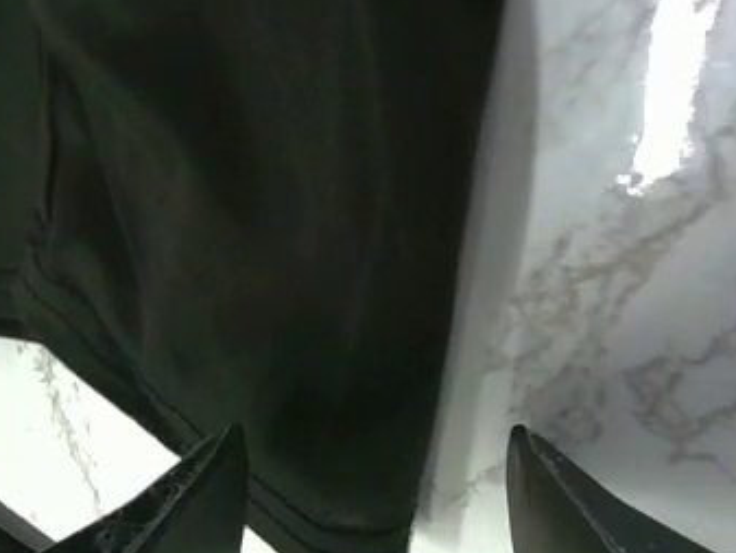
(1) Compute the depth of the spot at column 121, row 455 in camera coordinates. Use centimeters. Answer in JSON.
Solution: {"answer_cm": 24.4}
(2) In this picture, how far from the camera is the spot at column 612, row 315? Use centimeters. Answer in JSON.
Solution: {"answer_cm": 13.0}
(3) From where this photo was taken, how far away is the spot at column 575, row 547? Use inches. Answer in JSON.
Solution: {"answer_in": 3.7}
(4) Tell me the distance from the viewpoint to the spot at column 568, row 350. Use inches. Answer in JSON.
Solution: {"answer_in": 5.4}
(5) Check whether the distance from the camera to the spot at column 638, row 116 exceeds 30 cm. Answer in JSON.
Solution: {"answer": false}
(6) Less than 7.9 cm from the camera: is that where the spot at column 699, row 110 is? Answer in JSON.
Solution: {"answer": false}
